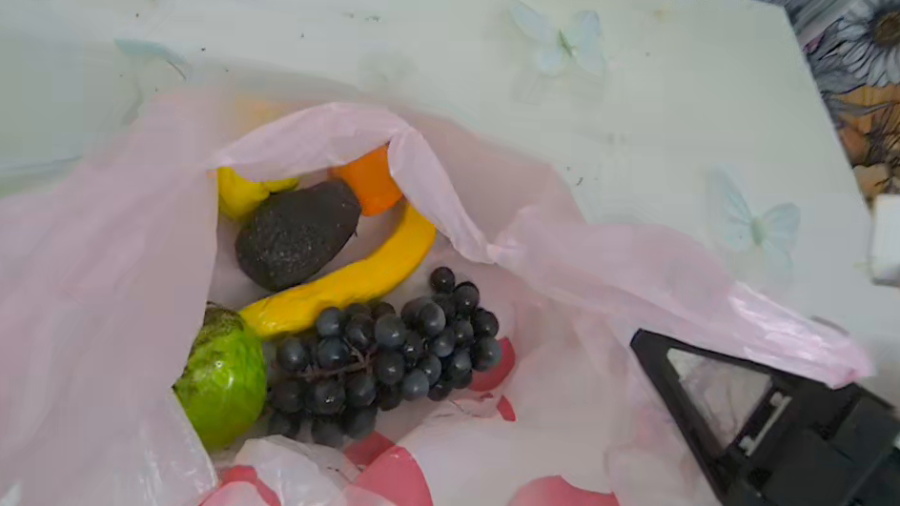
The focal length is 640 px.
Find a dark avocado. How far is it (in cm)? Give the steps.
Pixel: (295, 232)
Edge pixels: (250, 277), (344, 183)
Size in the image = √((344 - 250)² + (277 - 183)²) = 133 px
Physical size ≈ 8.2 cm
Depth = focal length · physical size / size in the image = 640 · 8.2 / 133 = 39.5 cm
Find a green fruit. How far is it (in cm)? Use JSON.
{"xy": [218, 387], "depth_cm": 32.2}
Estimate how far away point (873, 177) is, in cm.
73.0
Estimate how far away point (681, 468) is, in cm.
27.7
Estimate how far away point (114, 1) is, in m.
0.472
